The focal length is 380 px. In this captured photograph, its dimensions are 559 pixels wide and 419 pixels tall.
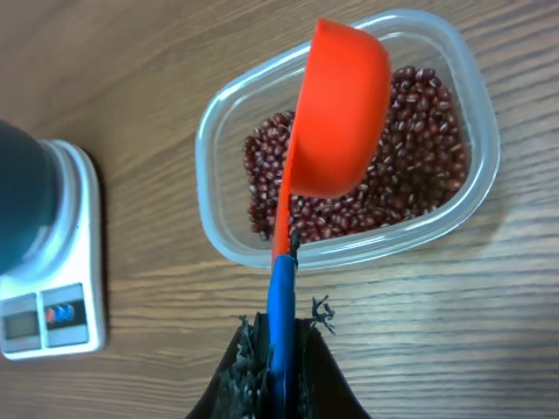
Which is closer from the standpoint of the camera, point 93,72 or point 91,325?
point 91,325

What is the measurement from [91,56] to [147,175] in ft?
0.634

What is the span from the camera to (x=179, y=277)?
32.5cm

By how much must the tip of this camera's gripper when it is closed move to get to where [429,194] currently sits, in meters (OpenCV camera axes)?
(0.079, -0.042, 0.109)

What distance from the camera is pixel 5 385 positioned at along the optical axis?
0.426 meters

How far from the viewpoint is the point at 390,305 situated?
235mm

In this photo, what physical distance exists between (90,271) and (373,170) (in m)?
0.276

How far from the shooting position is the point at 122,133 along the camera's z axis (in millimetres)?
395

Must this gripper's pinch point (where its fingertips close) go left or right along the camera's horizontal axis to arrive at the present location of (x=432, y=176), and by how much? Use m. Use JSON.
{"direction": "right", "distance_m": 0.082}

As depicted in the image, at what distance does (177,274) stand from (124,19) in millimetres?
300

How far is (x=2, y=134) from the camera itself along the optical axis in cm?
32.1

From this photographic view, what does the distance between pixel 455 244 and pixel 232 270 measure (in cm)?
16.4

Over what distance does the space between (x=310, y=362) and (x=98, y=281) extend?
0.340 metres

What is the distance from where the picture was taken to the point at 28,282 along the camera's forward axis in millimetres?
391

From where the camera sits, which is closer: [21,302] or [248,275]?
[248,275]

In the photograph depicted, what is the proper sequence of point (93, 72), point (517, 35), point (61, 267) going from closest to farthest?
point (517, 35), point (61, 267), point (93, 72)

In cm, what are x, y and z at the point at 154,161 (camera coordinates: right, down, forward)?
(-11.9, -4.6, 36.4)

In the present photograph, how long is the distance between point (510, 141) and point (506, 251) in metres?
0.065

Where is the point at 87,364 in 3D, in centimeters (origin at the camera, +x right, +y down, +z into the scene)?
(-18.2, 14.8, 36.4)

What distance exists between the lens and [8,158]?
1.027ft

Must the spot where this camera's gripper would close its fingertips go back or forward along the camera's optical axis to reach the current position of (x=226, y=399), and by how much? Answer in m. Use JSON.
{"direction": "back", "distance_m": 0.036}

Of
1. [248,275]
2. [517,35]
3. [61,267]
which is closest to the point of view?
[517,35]

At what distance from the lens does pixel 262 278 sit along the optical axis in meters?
0.284

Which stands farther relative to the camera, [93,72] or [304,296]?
[93,72]

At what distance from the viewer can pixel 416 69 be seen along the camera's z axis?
0.210 metres

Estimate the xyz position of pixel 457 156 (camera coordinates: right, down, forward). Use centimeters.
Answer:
(9.5, -2.8, 19.9)

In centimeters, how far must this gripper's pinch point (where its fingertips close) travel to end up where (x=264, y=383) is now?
2.5
